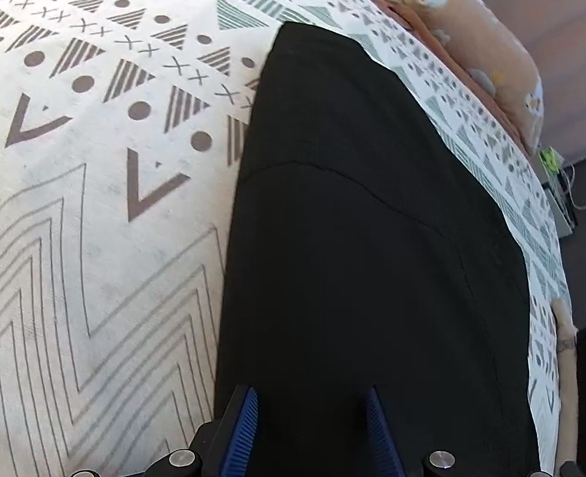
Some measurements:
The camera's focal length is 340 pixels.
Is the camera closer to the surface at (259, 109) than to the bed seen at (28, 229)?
No.
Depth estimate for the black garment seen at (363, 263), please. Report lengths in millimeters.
The camera sees the black garment seen at (363, 263) at a depth of 170 mm.
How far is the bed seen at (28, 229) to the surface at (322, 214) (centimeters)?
Going straight from the bed seen at (28, 229) to the surface at (322, 214) covers 14.2 cm.
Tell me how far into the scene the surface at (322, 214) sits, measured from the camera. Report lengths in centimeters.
The estimated depth of the surface at (322, 214) from the camera is 16.8 cm.
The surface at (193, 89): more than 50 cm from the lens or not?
No.
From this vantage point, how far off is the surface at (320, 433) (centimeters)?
In this image, the depth of the surface at (320, 433) is roughly 11.9 cm.
